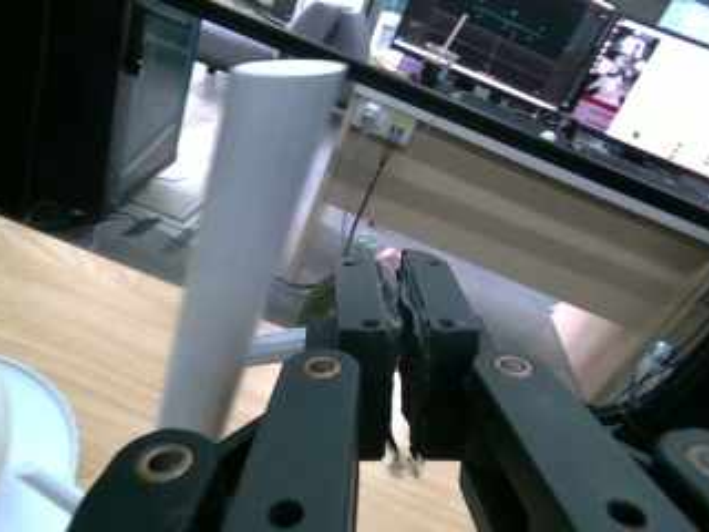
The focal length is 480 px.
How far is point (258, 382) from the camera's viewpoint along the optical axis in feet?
1.22

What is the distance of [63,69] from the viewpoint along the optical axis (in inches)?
45.06

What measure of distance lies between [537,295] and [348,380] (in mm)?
2382

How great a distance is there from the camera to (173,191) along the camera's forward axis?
1.84 metres

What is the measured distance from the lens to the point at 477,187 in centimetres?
139.6

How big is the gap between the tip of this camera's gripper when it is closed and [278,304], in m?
1.41

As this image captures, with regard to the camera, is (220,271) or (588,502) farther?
(220,271)

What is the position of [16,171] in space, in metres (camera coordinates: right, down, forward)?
(-0.847, -0.236, 1.187)

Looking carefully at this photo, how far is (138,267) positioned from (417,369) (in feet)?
4.87

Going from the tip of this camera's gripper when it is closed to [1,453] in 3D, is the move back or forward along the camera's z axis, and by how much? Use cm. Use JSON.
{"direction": "forward", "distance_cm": 8.0}

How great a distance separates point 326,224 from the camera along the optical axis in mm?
2036

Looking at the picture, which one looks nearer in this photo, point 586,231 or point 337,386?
point 337,386

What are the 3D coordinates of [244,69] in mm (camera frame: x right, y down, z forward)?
(-22, -40, 98)

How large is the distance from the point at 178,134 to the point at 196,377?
202.5 centimetres

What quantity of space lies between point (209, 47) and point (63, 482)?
3.01 m

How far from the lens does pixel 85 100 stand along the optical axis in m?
1.25

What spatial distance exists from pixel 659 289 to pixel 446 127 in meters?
0.83

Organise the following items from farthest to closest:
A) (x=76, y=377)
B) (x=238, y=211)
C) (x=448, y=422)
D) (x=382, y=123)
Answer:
(x=382, y=123) → (x=76, y=377) → (x=238, y=211) → (x=448, y=422)

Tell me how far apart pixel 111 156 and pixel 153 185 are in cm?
48.5

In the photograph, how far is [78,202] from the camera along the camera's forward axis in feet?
4.57

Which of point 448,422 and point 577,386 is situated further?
point 577,386

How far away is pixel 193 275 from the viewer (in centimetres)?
11.9

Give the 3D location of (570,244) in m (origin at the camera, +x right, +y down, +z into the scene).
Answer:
(0.646, -0.063, 1.444)

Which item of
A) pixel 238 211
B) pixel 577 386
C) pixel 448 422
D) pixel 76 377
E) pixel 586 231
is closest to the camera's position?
pixel 448 422

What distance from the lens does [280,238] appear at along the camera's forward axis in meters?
0.11

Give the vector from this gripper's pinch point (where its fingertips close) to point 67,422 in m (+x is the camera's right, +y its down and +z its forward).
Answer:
(-0.175, 0.085, 0.165)

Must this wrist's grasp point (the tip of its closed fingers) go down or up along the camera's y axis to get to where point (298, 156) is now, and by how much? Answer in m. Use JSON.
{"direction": "up", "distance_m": 0.030}
